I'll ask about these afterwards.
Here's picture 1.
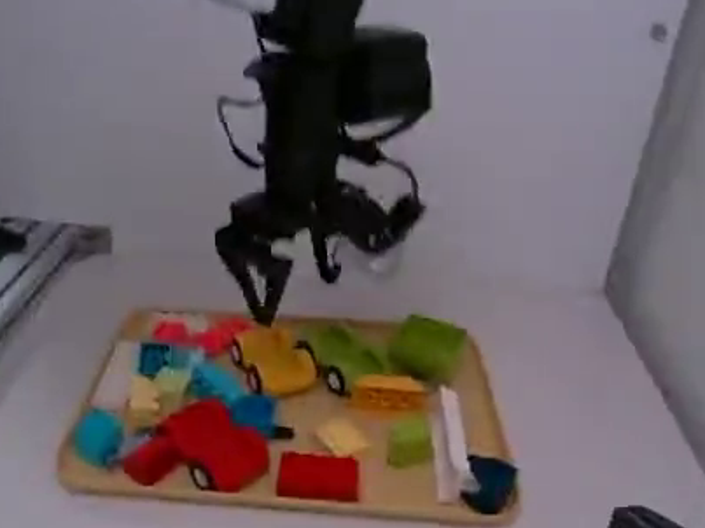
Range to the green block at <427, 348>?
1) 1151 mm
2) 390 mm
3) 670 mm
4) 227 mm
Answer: 3
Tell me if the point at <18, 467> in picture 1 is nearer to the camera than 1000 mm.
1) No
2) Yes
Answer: 2
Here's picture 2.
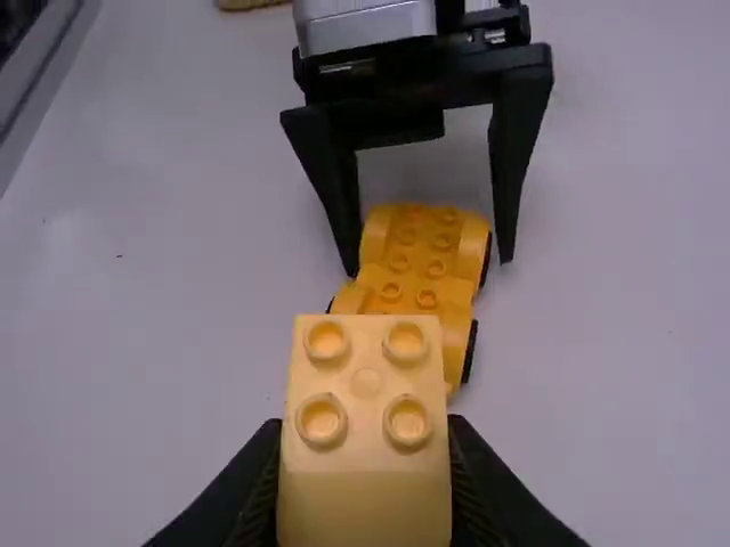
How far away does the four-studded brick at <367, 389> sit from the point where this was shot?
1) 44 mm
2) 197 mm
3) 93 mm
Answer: 3
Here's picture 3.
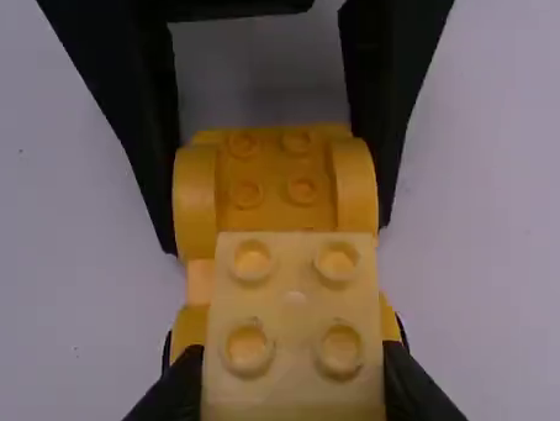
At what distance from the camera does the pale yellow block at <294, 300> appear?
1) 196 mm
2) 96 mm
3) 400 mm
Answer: 2
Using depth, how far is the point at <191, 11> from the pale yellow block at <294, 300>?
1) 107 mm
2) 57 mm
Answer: 1
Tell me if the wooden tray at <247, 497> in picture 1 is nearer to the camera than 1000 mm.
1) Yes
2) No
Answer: 1
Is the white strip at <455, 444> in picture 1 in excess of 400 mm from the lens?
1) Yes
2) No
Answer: 1
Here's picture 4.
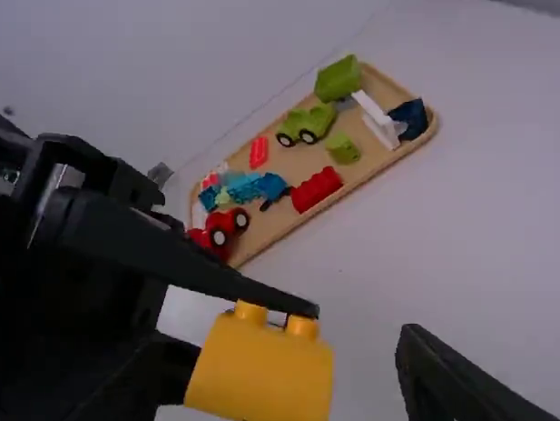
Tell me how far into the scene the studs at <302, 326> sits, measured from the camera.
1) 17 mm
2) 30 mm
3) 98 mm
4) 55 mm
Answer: 3
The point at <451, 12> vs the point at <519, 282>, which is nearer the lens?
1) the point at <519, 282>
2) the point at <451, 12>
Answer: 1
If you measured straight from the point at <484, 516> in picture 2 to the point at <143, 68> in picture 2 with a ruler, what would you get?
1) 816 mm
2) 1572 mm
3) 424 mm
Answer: 3
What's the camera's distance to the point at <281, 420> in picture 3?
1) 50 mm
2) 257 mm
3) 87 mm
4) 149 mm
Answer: 3
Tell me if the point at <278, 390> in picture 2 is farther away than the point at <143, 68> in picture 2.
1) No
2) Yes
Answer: 1
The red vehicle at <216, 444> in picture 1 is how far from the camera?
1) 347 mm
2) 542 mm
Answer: 2
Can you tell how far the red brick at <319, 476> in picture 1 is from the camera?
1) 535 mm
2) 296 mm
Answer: 1
